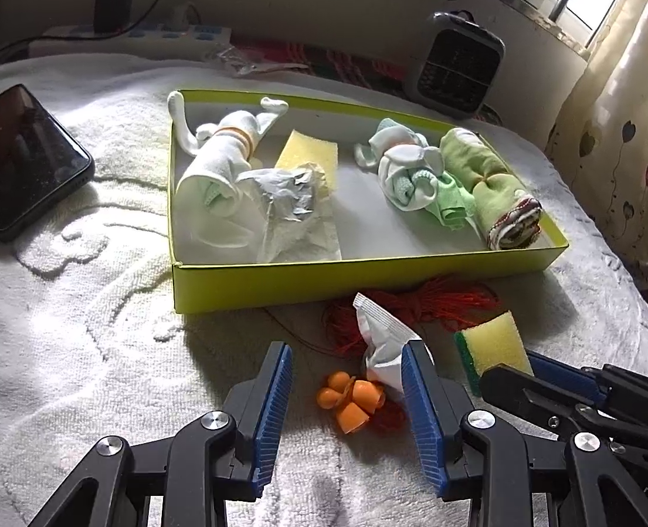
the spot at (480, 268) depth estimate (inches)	8
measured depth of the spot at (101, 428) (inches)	4
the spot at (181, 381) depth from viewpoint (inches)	5
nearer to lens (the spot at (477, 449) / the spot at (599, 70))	spot at (477, 449)
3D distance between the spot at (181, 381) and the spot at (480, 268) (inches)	7
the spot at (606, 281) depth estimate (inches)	12
